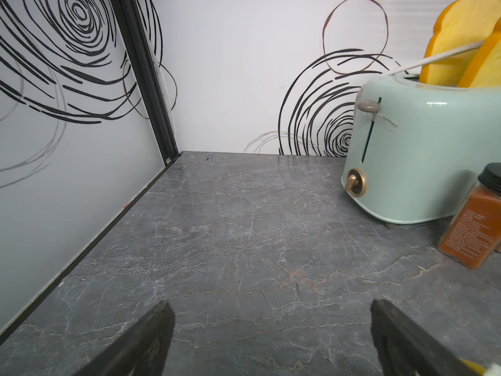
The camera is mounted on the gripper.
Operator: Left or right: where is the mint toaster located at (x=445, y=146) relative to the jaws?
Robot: Right.
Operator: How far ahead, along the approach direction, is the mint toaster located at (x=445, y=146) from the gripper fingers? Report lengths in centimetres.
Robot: 15.0 centimetres.
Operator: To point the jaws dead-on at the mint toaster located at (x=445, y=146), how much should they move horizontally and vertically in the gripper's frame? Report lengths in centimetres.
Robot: Right: 17.9 centimetres, up: 2.8 centimetres.
